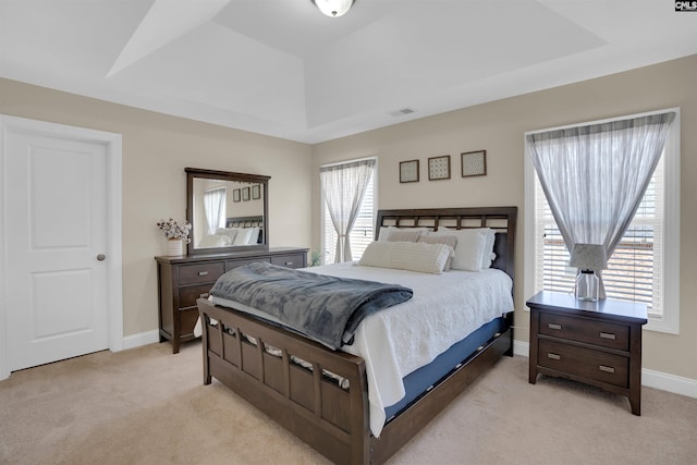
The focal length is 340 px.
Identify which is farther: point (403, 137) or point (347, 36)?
point (403, 137)

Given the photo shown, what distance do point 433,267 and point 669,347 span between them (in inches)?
74.3

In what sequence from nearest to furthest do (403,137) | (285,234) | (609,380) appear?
(609,380) → (403,137) → (285,234)

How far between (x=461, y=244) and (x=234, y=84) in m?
2.83

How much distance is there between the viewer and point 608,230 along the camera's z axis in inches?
113

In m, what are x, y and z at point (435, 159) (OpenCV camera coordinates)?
(1.01, -0.85, 4.01)

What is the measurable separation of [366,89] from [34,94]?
9.95 feet

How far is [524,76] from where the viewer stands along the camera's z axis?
2.96 m

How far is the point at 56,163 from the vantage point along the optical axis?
10.6 ft

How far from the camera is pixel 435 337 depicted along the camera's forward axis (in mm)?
2084

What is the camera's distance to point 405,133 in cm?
429

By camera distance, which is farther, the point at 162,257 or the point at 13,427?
the point at 162,257

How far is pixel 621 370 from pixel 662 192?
1430 millimetres

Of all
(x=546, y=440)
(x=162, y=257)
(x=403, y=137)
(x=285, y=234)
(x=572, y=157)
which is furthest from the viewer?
(x=285, y=234)

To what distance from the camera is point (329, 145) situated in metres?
5.23

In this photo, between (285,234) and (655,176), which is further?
(285,234)

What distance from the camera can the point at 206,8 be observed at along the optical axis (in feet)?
8.33

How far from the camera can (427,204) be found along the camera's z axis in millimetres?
4109

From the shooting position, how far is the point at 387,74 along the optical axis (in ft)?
11.0

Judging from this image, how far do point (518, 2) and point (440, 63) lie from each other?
2.38ft

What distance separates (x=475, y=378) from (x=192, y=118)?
3.98 metres

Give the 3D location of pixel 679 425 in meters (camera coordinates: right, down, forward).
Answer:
(2.14, 1.25, 2.22)

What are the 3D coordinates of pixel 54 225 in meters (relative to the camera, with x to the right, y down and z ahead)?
(-2.77, -0.06, 3.23)
